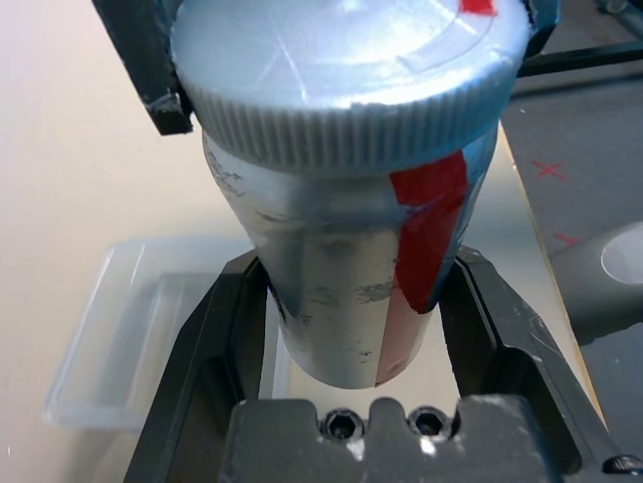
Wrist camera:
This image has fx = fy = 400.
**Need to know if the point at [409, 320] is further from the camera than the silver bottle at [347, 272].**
Yes.

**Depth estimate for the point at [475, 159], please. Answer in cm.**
Roughly 6.9 centimeters.

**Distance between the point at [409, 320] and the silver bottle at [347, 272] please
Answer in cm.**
Roughly 3.4 centimeters.

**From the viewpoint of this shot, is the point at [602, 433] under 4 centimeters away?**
No.

